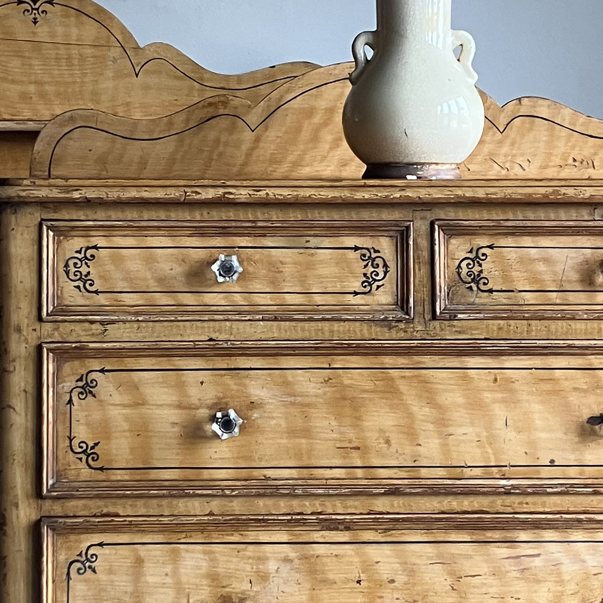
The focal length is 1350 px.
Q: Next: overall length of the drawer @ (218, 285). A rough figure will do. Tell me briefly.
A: 0.4 m or so.
